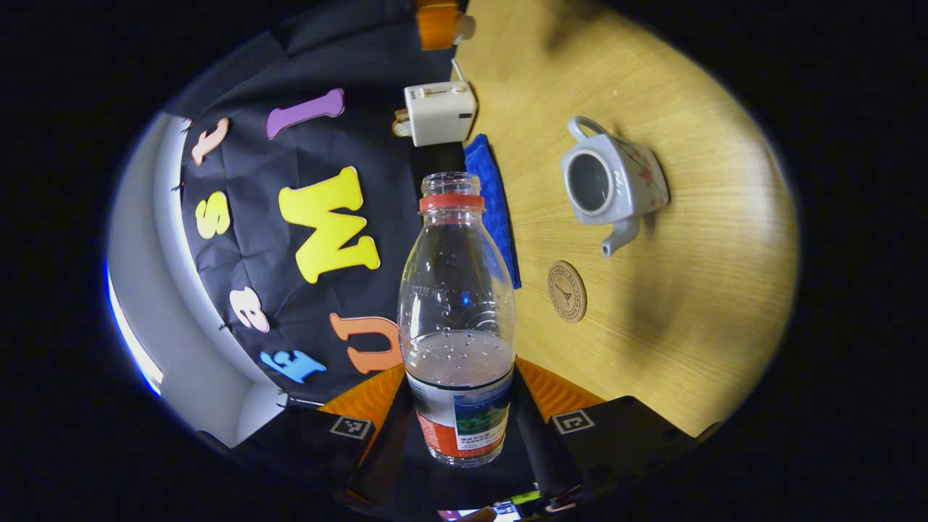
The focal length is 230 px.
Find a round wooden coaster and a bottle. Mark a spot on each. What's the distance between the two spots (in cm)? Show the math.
Round wooden coaster: pixel (565, 283), depth ≈ 35.9 cm
Bottle: pixel (455, 323), depth ≈ 9.3 cm
Difference across the image ≈ 17.7 cm
Depth difference = 35.9 - 9.3 = 26.6 cm
Total distance = sqrt(difference across the image^2 + depth difference^2) = sqrt(17.7^2 + 26.6^2) = 32.0 cm
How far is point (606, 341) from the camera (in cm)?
26.9
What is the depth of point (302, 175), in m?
0.508
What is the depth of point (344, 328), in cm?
65.7
